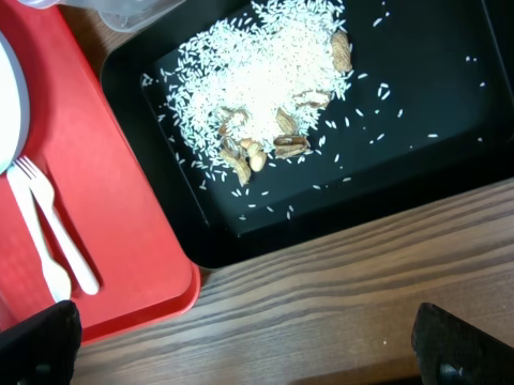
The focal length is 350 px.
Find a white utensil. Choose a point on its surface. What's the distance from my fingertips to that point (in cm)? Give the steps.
Where the fingertips would meet: at (245, 319), depth ~ 9.5 cm
White utensil: at (39, 182), depth ~ 34.9 cm
Ahead = object depth - fingertip depth = 34.9 - 9.5 = 25.4 cm
Right of the fingertips ~ -20.9 cm
Down from the fingertips ~ -4.4 cm
Straight-line distance = sqrt(ahead**2 + right**2 + down**2) = sqrt(25.4**2 + (-20.9)**2 + (-4.4)**2) = 33.2 cm
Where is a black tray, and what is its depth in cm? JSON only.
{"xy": [502, 123], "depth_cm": 23.3}
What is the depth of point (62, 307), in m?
0.087
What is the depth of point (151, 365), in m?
0.392
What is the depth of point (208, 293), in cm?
34.2
